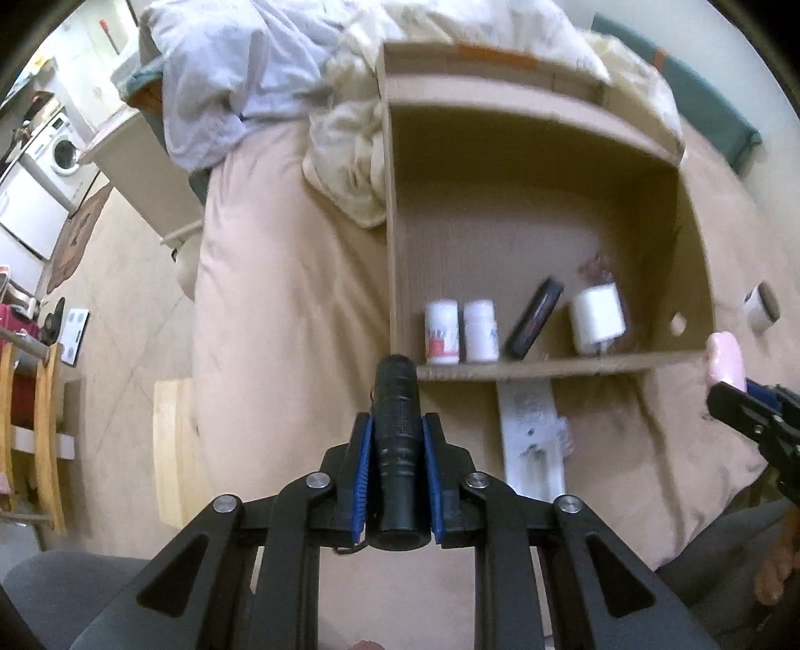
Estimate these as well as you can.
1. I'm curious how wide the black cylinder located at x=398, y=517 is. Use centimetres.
1.7
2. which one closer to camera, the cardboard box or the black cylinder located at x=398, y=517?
black cylinder
